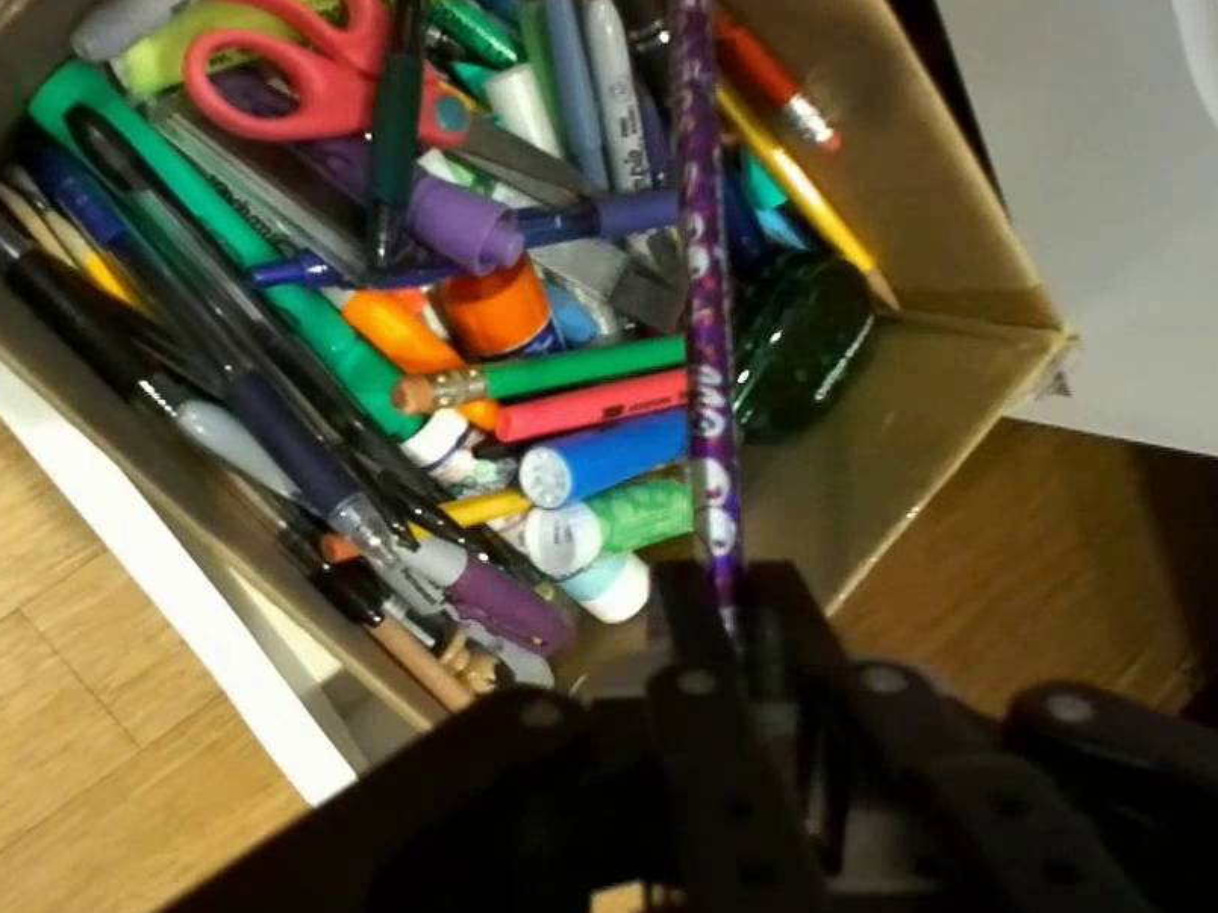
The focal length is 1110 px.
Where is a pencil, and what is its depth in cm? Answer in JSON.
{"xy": [756, 138], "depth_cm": 32.3}
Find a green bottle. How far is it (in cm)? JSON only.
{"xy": [803, 323], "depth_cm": 33.5}
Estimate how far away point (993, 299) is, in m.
0.322
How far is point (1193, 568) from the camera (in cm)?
122.5
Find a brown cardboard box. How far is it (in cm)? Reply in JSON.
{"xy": [838, 486], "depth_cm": 33.5}
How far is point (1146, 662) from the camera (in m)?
1.234
